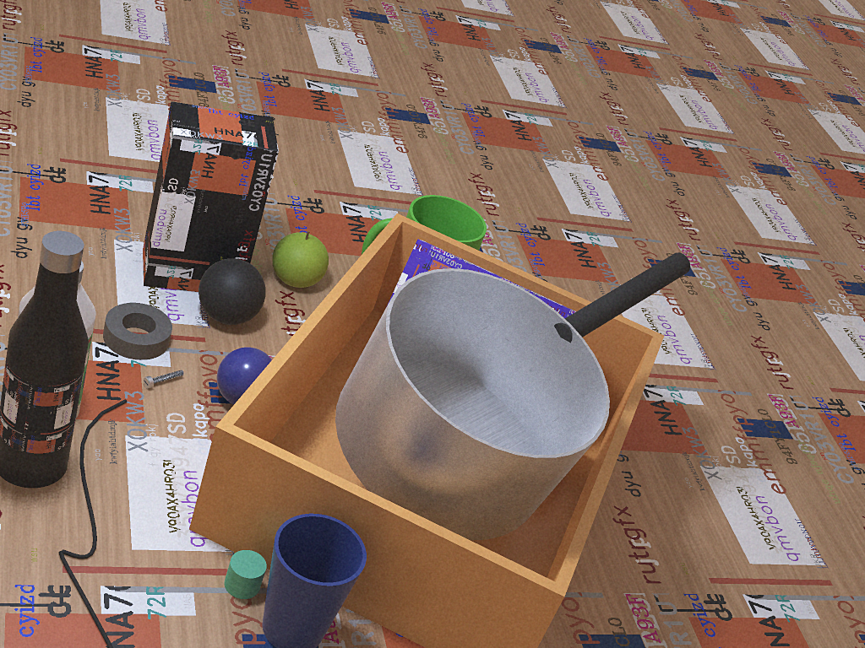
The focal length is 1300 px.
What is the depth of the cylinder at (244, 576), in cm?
102.9
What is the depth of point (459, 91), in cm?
187.6
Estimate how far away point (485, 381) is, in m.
1.179
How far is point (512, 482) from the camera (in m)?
0.996
